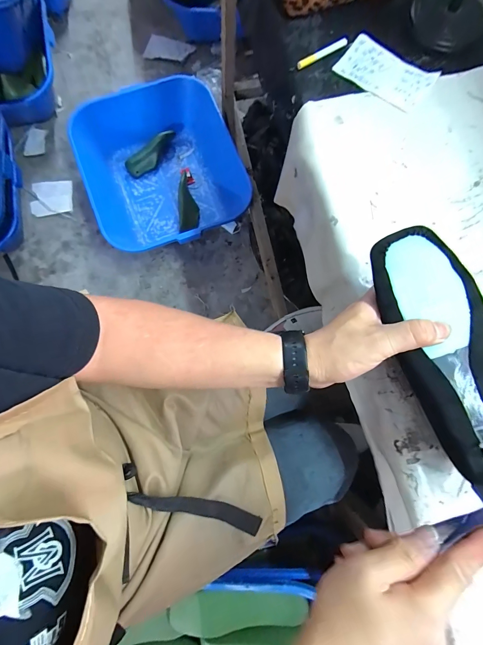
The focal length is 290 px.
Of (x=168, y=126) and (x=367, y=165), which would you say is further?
(x=168, y=126)

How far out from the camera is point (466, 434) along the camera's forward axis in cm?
26.1

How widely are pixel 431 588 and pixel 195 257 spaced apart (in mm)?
1064

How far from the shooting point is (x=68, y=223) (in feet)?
3.64

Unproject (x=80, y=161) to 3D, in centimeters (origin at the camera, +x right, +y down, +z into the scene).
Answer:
(-57.6, -57.1, 104.0)

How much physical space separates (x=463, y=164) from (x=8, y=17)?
1296 mm

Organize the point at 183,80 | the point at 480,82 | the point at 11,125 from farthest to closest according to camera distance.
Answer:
the point at 11,125 > the point at 183,80 > the point at 480,82

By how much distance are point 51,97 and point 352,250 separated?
4.923ft

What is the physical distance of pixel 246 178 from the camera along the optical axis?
111.8 centimetres

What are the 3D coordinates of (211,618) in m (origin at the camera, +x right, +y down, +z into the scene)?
(-0.055, 0.544, 0.508)

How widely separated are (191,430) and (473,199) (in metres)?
0.49

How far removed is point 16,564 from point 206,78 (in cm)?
151.6

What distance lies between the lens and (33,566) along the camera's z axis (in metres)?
0.19

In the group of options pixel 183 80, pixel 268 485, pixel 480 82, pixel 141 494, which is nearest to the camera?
pixel 141 494

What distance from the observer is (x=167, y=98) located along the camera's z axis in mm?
1125

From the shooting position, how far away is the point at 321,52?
0.43 m

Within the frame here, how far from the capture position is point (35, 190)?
116.3 centimetres

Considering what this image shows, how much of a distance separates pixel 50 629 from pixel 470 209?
582mm

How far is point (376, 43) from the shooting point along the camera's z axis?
1.454 feet

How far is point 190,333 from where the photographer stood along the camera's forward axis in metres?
0.29

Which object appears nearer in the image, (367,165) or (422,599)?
(422,599)

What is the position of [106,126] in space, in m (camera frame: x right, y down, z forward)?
(-0.506, -0.726, 1.099)
